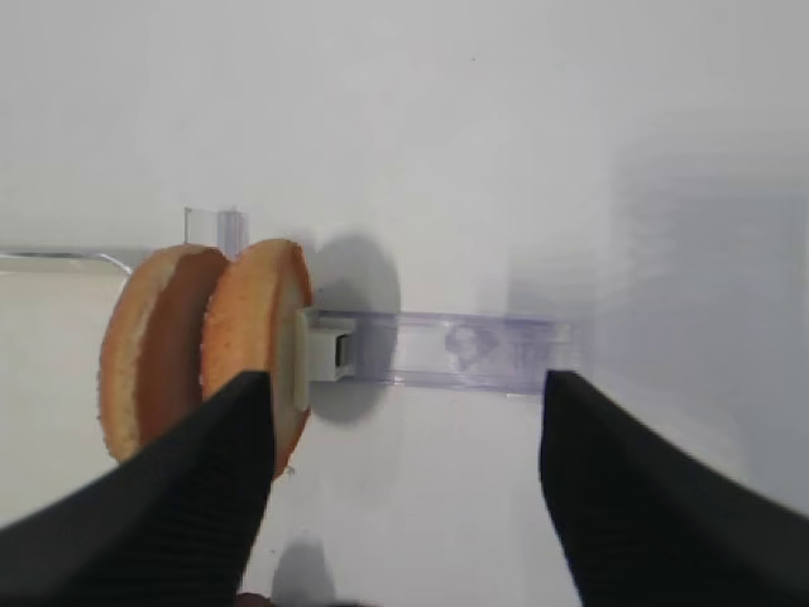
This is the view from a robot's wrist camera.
how much further forward from fingertips to the bun halves near 209,348
Report lengths in mm. -> The approach-axis offset between the TCP and the bun halves near 209,348 is 82 mm.
lateral offset of the bun halves near 209,348 from the gripper fingers in mm? -> Centering the tool tip on the bun halves near 209,348 calls for a sideways translation of 66 mm left.
